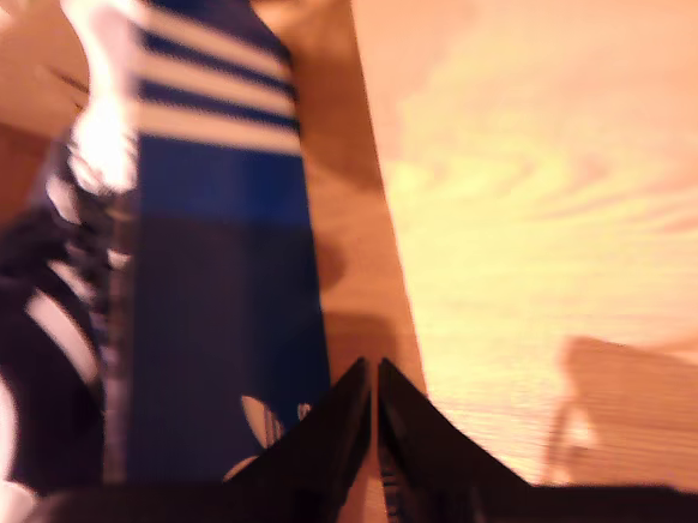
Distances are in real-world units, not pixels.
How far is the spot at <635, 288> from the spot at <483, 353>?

About 59 mm.

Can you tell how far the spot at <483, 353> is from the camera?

Approximately 213 mm.

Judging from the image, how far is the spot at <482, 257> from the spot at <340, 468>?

Straight line: 157 mm.

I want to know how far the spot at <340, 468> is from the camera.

Close to 84 mm.

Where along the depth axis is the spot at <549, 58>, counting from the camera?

241 mm from the camera.

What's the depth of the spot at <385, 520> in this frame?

Roughly 213 mm from the viewpoint.

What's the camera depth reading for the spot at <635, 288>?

Somewhere near 193 mm.

